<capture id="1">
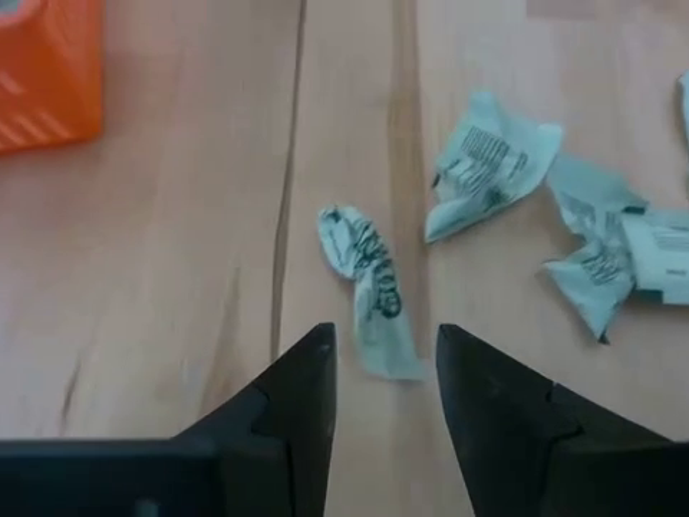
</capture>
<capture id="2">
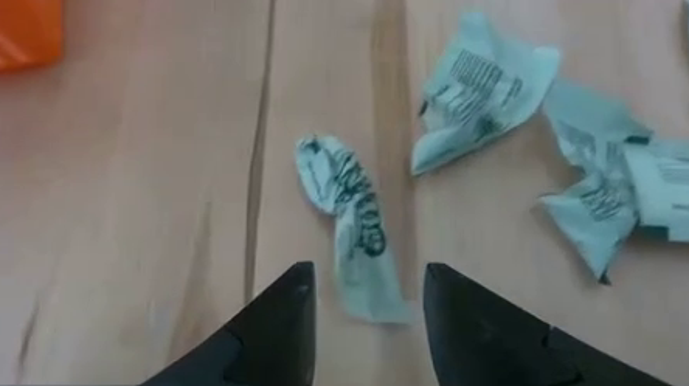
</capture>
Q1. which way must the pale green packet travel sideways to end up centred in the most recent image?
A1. left

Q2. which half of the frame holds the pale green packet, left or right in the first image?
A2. right

